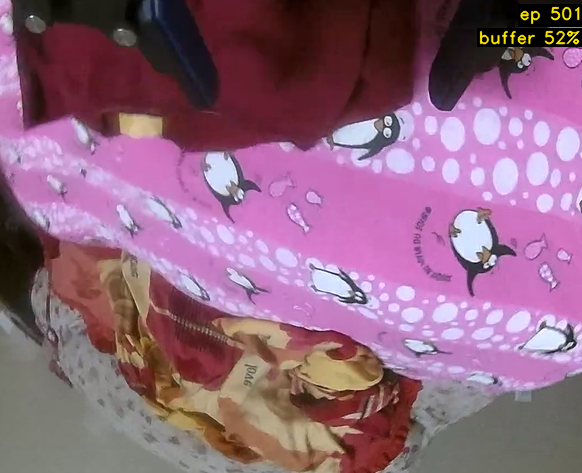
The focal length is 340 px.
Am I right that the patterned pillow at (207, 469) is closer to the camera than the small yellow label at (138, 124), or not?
No.
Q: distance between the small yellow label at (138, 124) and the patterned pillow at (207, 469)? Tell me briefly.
Just about 0.849 metres.
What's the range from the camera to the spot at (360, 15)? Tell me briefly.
0.140 metres or so.
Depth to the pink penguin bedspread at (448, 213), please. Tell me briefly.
Depth: 0.205 metres.
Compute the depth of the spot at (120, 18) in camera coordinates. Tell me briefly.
Looks like 0.062 metres.
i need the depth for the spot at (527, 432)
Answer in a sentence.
The camera is 0.885 metres from the spot at (527, 432).
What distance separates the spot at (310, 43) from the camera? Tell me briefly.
0.153 metres, roughly.
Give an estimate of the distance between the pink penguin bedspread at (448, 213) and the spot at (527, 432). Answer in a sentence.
It's about 1.300 metres.
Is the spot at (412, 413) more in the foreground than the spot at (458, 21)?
No.
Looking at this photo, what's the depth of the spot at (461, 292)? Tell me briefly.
Approximately 0.214 metres.
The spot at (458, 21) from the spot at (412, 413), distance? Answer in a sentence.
My estimate is 0.841 metres.
